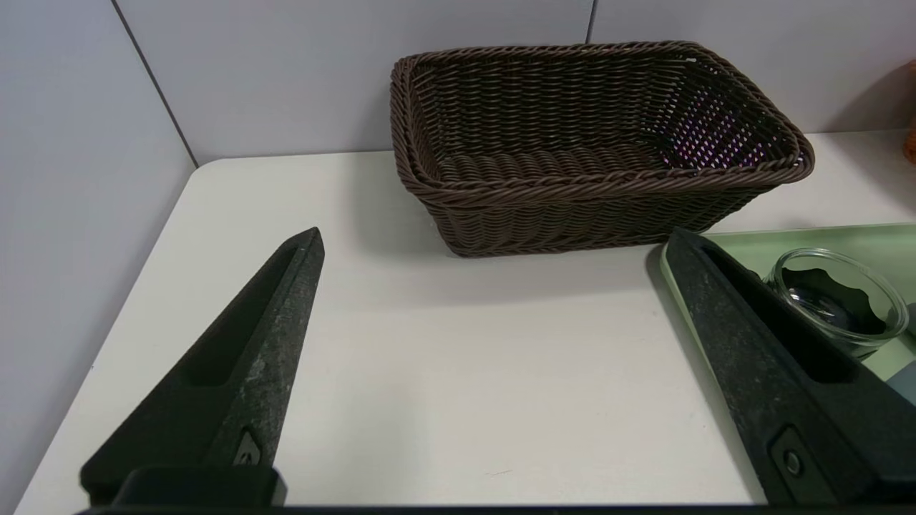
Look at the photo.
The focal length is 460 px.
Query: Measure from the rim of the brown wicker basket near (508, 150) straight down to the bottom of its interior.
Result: 0.094 metres
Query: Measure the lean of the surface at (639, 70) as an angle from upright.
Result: 1°
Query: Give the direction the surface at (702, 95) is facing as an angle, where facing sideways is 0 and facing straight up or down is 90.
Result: 11°
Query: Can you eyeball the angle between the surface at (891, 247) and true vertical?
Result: 90°
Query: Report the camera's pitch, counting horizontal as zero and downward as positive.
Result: 48°
